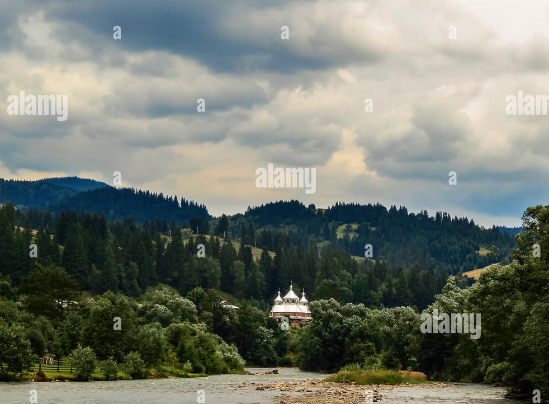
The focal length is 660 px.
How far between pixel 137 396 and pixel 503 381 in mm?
38334

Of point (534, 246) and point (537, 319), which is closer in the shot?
point (537, 319)

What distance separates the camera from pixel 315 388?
7759 cm

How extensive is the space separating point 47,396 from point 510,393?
4614cm

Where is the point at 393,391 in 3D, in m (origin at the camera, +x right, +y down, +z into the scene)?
(13.76, 21.88, 75.62)

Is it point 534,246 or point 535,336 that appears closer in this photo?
point 535,336

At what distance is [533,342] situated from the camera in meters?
52.6

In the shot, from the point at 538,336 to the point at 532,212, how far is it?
1685 cm

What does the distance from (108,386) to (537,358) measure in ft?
158

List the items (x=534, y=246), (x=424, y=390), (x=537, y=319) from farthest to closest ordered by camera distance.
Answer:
(x=424, y=390) > (x=534, y=246) > (x=537, y=319)

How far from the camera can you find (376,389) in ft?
256

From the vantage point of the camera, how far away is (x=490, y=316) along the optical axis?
220 ft

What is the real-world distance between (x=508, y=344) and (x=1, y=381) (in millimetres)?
59502

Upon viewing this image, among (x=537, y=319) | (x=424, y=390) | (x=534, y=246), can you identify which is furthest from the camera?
(x=424, y=390)

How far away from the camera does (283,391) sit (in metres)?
75.2

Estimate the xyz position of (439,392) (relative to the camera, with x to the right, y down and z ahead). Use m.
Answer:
(18.92, 21.87, 75.28)

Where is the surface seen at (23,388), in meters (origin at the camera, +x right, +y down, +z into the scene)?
(-26.39, 19.63, 69.75)

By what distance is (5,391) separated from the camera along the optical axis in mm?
64818

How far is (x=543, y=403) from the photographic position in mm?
59731

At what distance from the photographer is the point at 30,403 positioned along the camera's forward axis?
53.7 meters

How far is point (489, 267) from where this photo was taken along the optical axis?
72.3m

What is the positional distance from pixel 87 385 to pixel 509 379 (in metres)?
47.3

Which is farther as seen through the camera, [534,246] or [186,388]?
[186,388]
